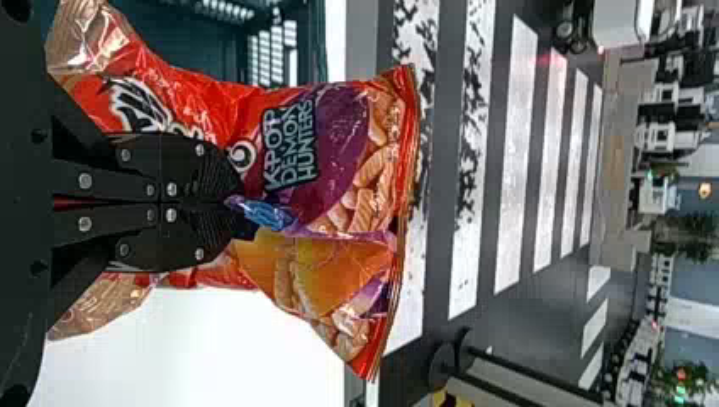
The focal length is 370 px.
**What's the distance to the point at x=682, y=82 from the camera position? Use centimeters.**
Around 746.0 cm.

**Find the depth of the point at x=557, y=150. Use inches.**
Around 154.6 in.

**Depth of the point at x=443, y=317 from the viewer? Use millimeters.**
Around 2478 mm.

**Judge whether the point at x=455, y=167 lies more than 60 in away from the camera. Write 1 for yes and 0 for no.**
1

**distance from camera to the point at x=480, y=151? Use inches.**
Around 104.2 in.

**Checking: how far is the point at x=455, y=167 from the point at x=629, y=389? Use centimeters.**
Around 800.4 cm.

